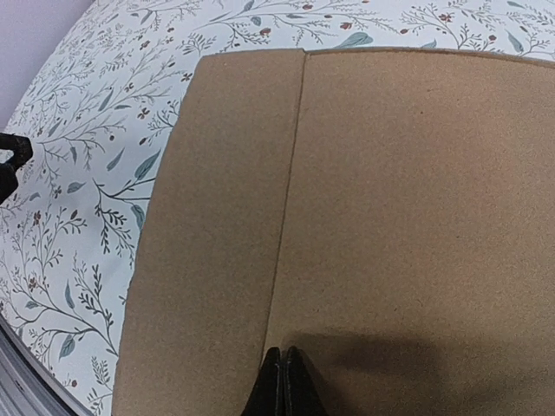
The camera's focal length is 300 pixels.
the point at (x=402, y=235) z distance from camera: 9.8 cm
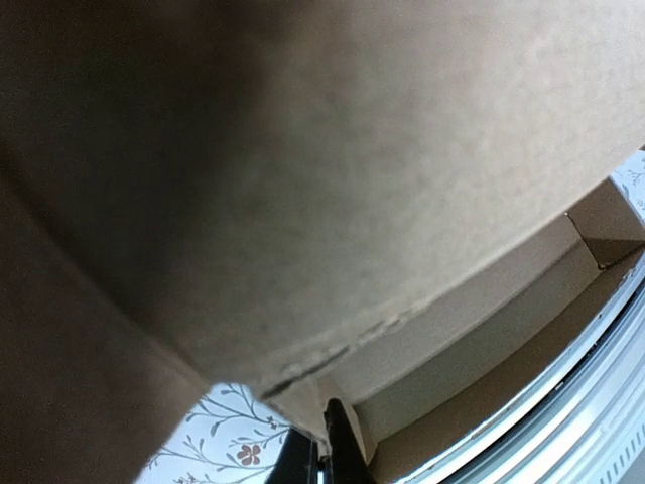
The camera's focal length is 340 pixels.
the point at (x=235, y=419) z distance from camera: 19.4 cm
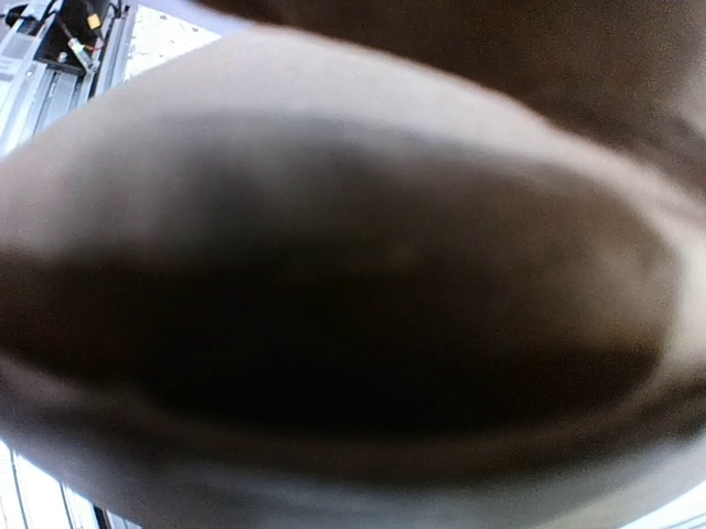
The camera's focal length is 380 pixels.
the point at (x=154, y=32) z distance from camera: 44.6 cm
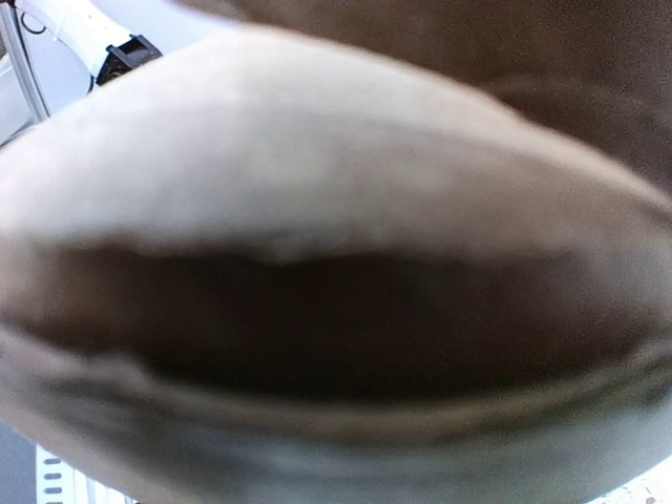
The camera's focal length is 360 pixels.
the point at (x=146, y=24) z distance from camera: 50.5 cm
